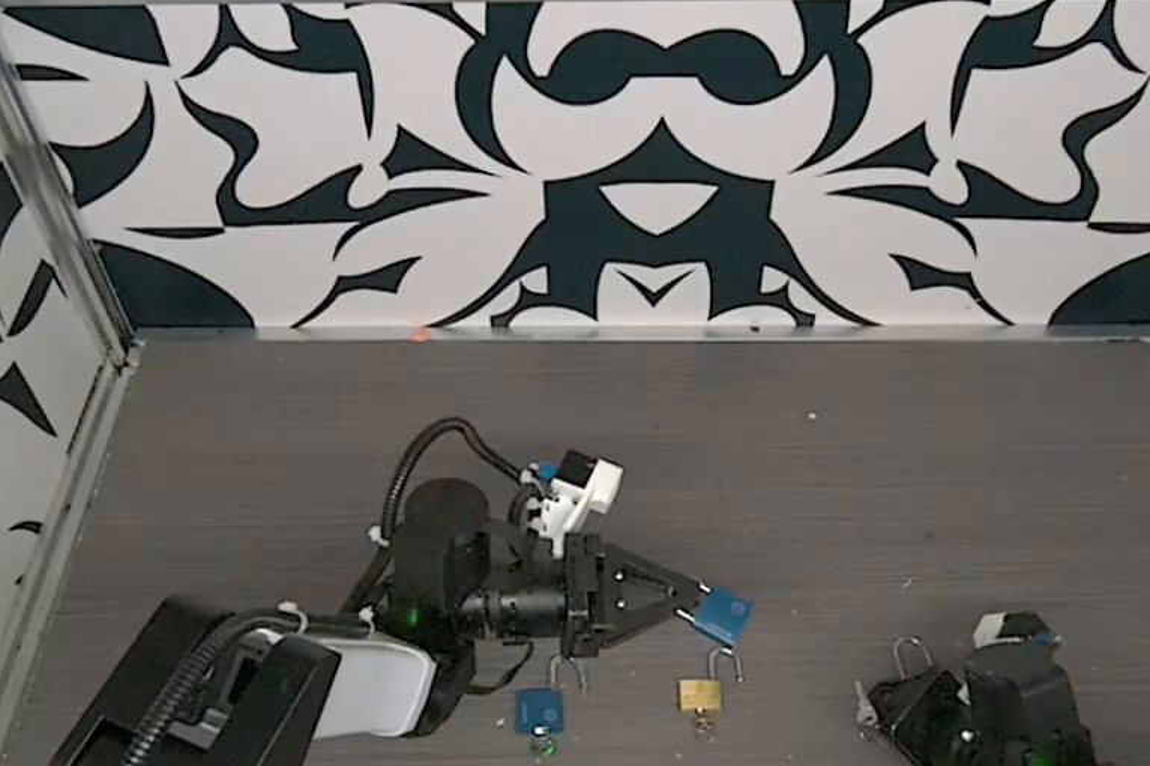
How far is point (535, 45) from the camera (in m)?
1.022
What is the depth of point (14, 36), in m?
1.007
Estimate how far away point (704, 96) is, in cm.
106.8
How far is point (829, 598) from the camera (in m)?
1.043
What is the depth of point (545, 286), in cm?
123.8
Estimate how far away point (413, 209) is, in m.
1.172
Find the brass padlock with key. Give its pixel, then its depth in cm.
(700, 702), 96.5 cm
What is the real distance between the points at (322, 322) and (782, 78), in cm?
56.8
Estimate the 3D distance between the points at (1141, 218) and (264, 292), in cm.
92.8
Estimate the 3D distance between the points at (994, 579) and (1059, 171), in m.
0.423
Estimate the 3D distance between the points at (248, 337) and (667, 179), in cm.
50.4
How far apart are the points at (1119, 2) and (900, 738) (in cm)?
66.5
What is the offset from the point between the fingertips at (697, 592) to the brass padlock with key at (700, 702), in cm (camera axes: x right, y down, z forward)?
1.3, 10.8, 12.3
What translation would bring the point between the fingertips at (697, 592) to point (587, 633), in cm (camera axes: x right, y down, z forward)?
-8.1, 2.6, -2.3
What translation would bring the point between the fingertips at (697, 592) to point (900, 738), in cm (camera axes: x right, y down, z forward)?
15.0, 10.8, 0.0
